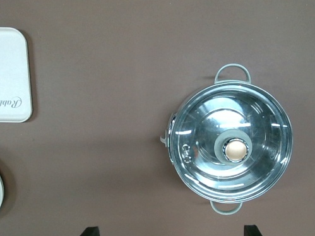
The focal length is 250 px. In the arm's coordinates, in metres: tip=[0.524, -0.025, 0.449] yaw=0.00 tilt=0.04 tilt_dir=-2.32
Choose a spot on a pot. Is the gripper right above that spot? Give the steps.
Pot: pixel (231, 149)
Spot straight below the gripper: (186, 142)
Error right in the image ≈ 0.085 m
Error up in the image ≈ 0.000 m
Image right, in the arm's axes = (cos(yaw), sin(yaw)) = (cos(0.00), sin(0.00)) = (1.000, 0.000)
Image up, in the arm's axes = (-sin(yaw), cos(yaw)) = (0.000, 1.000)
Move = error right × image right + error up × image up = 0.085 × (1.000, 0.000) + 0.000 × (0.000, 1.000) = (0.085, 0.000) m
Goal = tip + move = (0.524, -0.025) + (0.085, 0.000) = (0.609, -0.025) m
Distance to move = √(0.085² + 0.000²) = 0.085 m
Lined up (within 0.02 m)? 0.085 ≥ 0.02, so no
